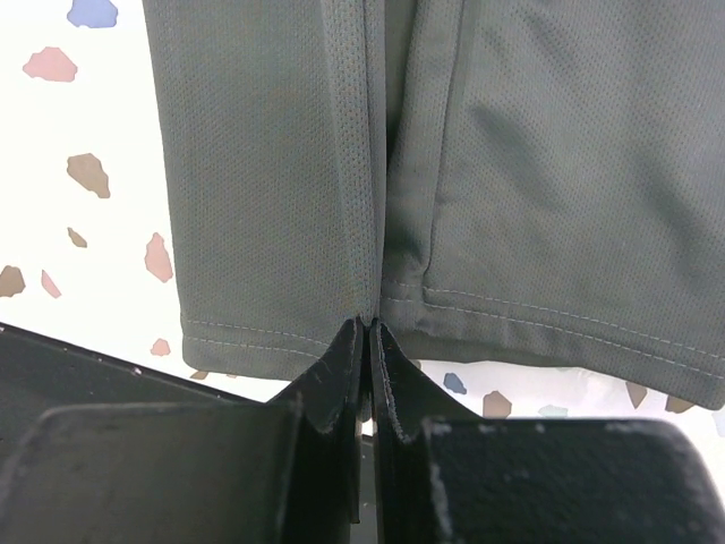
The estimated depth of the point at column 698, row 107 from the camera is 132 mm.
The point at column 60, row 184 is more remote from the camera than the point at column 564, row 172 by 31 mm.
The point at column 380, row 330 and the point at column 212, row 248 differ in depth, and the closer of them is the point at column 380, row 330.
